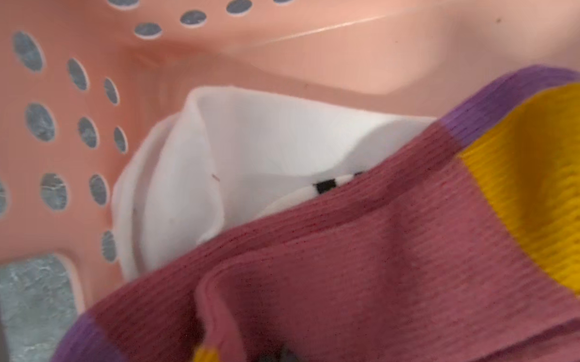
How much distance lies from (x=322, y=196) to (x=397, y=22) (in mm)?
69

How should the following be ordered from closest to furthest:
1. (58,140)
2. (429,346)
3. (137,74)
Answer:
(58,140) < (429,346) < (137,74)

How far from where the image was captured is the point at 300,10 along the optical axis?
0.360 feet

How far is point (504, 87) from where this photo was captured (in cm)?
9.8

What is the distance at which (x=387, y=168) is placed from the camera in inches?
4.03

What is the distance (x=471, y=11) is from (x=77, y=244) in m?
0.146

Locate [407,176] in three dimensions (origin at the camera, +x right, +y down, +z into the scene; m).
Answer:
(0.036, -0.001, 0.102)

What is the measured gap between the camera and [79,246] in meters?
0.073

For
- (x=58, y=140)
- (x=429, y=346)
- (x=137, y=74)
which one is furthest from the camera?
(x=137, y=74)

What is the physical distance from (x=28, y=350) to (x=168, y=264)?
3.63 inches

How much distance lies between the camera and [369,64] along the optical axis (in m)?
0.122

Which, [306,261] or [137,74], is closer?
[306,261]

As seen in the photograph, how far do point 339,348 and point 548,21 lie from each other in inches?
5.20

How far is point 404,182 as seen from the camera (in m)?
0.102

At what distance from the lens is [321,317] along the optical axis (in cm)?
9.2

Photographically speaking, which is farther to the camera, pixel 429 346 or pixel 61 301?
pixel 61 301

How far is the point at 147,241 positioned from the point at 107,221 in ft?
0.040

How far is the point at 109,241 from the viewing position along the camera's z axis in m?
0.084

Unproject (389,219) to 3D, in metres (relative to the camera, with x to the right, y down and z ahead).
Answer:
(0.030, 0.011, 0.099)

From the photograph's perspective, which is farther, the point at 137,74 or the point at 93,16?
the point at 137,74

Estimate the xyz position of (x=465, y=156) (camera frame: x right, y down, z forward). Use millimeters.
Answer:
(51, -7, 98)

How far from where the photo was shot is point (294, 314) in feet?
0.296
